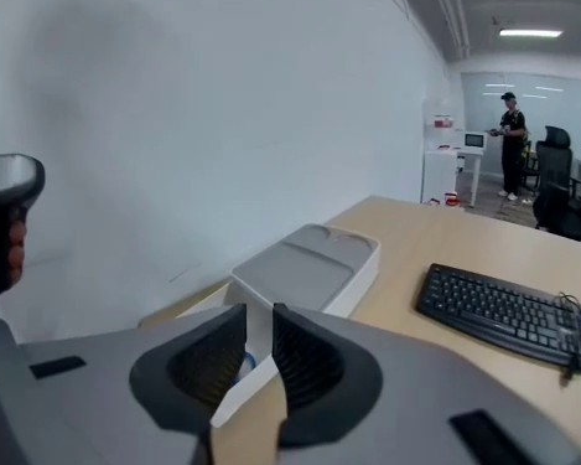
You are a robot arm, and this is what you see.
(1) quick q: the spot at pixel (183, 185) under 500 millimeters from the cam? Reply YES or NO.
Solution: YES
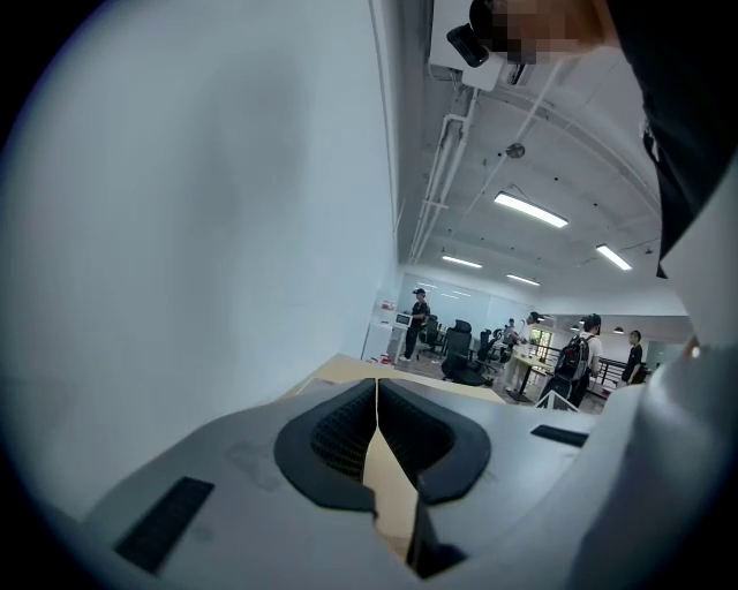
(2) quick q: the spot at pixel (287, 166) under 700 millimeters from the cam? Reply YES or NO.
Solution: YES
